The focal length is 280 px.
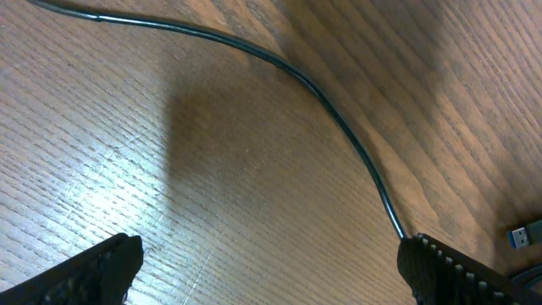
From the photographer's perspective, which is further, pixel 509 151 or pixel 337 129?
pixel 509 151

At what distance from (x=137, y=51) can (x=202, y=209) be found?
3.40 inches

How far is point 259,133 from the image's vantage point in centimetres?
15.0

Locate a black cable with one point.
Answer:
(340,119)

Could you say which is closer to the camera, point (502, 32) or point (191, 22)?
point (191, 22)

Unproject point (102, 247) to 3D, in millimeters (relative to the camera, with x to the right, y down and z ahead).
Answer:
(-49, 27, 78)

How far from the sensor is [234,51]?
0.459 ft

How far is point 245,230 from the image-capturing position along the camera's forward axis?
0.16 m

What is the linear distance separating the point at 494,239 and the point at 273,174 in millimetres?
177

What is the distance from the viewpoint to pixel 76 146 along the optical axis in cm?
13.2

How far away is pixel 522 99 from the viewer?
0.18 metres

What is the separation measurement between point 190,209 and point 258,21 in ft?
0.35

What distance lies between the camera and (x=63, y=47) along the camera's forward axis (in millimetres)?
124

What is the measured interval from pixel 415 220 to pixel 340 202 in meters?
0.06

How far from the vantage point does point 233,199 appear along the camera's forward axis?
0.15 m

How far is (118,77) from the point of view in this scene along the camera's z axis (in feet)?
0.43

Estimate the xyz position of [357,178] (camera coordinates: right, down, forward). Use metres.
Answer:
(0.051, 0.016, 0.168)

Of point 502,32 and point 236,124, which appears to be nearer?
point 236,124
